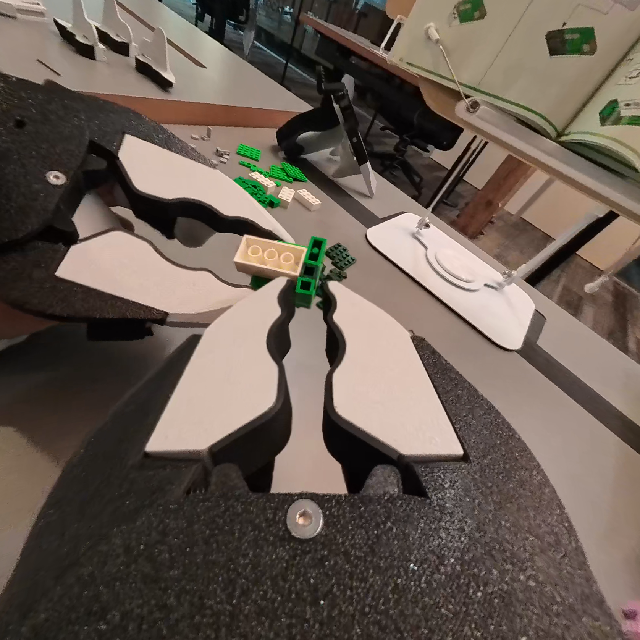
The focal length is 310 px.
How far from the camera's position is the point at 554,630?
4.3cm

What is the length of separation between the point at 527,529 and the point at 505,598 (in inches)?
0.58

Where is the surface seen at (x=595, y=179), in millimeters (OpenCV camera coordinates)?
(246, -128, 282)

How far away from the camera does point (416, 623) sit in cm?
4.2

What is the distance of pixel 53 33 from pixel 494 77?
1.830ft

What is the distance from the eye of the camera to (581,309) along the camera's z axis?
2233 mm

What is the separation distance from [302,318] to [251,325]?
0.557ft

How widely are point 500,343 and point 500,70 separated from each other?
0.865 ft

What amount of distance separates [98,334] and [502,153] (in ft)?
12.576

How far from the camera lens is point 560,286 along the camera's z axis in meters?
2.392

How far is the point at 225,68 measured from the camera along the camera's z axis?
55.9 cm

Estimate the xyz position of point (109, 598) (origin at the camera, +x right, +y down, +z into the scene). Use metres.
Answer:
(-0.029, 0.037, 0.042)

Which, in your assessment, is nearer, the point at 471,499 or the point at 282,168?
the point at 471,499

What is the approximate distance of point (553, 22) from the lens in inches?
9.93

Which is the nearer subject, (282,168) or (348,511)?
(348,511)

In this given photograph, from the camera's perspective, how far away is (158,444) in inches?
2.51

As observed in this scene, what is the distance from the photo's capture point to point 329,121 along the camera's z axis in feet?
1.421

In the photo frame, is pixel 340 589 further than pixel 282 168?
No

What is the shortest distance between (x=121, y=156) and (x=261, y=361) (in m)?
0.116

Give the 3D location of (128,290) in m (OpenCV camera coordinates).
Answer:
(-0.077, -0.012, 0.118)

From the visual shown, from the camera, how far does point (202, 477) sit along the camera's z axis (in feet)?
0.202
